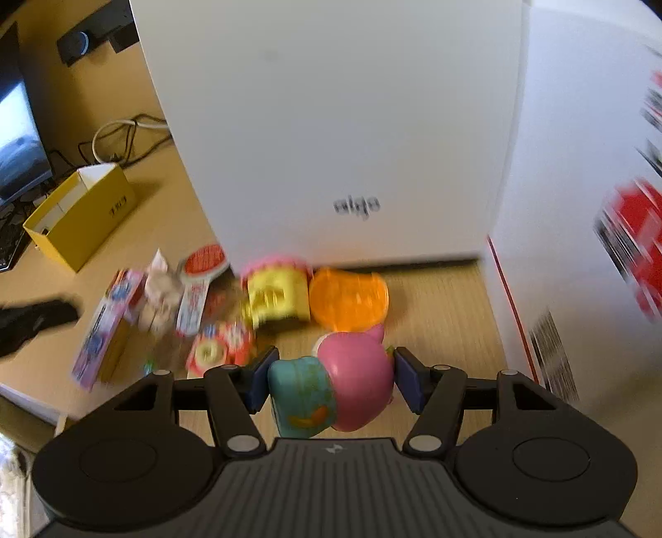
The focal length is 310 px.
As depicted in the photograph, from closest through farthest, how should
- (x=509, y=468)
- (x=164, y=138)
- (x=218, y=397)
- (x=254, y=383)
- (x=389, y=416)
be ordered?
(x=509, y=468) → (x=218, y=397) → (x=254, y=383) → (x=389, y=416) → (x=164, y=138)

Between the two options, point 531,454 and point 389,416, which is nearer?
point 531,454

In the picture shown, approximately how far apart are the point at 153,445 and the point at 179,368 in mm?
247

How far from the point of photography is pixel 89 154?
1.529ft

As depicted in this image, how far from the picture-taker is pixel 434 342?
0.775ft

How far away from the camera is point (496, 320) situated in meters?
0.23

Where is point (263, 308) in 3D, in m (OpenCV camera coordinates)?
(-0.057, 0.021, 0.228)

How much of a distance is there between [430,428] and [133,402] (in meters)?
0.08

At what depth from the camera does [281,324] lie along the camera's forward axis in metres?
0.27

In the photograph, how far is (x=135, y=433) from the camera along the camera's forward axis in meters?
0.05

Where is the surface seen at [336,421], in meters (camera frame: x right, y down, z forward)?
(-0.001, 0.054, 0.110)

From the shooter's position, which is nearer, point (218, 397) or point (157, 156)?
point (218, 397)

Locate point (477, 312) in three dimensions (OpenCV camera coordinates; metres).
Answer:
(0.119, 0.027, 0.245)

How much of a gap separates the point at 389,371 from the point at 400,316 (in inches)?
5.71

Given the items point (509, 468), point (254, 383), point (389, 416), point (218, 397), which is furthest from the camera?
point (389, 416)

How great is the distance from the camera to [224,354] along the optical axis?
0.744 feet

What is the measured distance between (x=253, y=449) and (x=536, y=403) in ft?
0.24

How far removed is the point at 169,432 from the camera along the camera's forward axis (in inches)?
2.14

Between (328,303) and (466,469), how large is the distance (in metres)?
0.20

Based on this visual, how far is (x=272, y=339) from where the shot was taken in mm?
260

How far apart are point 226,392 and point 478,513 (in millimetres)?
68

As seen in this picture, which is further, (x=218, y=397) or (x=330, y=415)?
(x=330, y=415)

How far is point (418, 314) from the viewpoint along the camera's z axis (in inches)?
10.08
